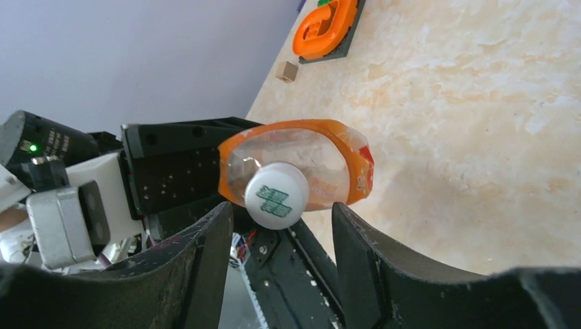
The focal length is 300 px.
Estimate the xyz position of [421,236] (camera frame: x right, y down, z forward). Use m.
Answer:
(0.136, 0.072, 0.306)

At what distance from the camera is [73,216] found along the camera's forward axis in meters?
0.16

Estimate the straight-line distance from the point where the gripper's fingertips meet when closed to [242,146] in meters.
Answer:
0.06

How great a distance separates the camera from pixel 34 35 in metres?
0.54

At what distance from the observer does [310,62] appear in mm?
565

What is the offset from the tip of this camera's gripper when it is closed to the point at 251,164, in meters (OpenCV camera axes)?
(-0.020, -0.021, 0.031)

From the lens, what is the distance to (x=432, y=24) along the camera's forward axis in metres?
0.37

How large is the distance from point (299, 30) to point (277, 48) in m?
0.17

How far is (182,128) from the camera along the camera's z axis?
207 millimetres

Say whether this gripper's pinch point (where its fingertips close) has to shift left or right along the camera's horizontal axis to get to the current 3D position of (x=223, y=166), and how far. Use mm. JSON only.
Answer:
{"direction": "left", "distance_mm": 41}

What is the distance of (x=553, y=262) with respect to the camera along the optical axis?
8.78 inches

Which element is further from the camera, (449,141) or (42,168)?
(449,141)

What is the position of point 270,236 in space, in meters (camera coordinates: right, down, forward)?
(-0.033, 0.116, 0.491)

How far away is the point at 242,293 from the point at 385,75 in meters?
0.43

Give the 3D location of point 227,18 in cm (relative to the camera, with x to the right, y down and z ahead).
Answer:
(-14.3, -33.1, 66.1)

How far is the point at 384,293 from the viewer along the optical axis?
7.1cm

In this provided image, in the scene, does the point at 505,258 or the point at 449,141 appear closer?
the point at 505,258

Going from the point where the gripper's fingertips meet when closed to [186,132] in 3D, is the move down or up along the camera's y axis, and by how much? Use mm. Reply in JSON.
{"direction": "up", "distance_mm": 44}

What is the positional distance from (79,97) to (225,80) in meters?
0.31

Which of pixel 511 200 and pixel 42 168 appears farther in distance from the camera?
pixel 511 200

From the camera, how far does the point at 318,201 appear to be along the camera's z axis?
18.4 cm

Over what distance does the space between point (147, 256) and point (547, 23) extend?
36.9 cm

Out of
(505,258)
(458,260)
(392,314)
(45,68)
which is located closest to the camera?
(392,314)

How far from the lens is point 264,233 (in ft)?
1.66

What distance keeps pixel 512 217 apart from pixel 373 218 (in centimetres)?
14.3

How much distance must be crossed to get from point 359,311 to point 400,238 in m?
0.25

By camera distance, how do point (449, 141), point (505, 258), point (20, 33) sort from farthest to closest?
point (20, 33)
point (449, 141)
point (505, 258)
